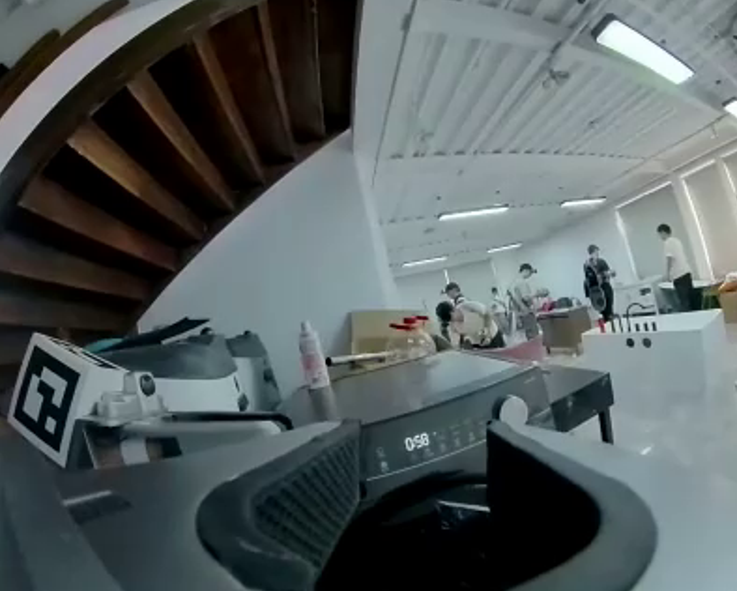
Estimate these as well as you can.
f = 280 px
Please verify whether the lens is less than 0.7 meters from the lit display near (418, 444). Yes.
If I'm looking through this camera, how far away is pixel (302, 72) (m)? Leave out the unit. 1.31
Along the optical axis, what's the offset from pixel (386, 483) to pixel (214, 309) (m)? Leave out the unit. 1.37
